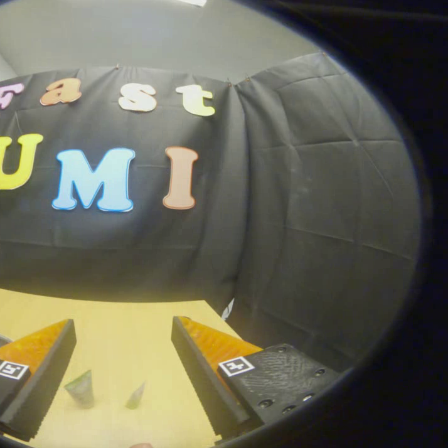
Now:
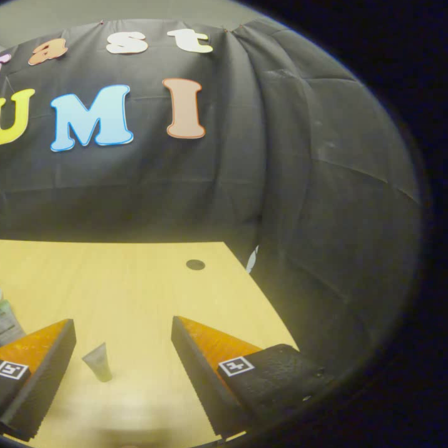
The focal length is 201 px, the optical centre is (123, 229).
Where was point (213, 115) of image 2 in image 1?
[204, 185]
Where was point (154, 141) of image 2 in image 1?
[150, 210]
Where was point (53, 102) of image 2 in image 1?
[59, 155]
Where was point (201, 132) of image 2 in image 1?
[191, 203]
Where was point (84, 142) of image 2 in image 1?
[86, 205]
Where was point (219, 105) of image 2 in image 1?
[211, 174]
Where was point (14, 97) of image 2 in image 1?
[21, 140]
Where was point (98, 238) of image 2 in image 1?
[88, 295]
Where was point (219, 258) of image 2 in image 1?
[201, 313]
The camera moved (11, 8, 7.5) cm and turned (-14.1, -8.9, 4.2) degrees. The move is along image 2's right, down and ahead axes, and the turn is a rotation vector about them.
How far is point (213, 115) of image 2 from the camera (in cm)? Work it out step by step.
Match in image 1: (204, 185)
Lens distortion: too large to triangulate
Depth by eye ≈ 64.0 cm
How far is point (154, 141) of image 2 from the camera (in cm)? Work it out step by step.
Match in image 1: (150, 210)
Lens distortion: too large to triangulate
Depth by eye ≈ 70.9 cm
